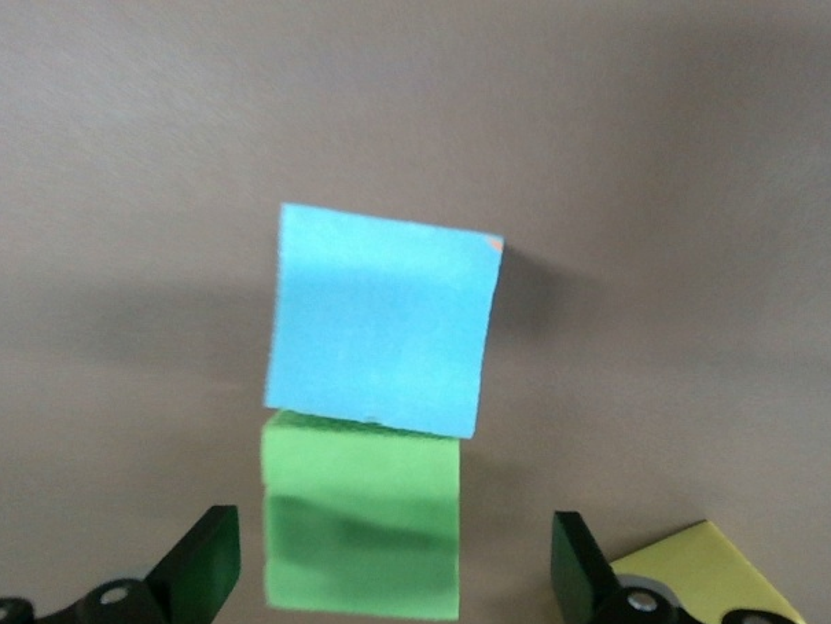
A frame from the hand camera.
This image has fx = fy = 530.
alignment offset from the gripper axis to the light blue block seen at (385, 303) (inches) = 0.1 left; 2.9 up
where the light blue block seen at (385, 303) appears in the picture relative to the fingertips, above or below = above
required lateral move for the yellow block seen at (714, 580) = right
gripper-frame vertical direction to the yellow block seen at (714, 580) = down
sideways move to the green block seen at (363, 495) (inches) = 0.4 left
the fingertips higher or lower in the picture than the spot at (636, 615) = higher
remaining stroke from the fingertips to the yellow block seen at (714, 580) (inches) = 0.7
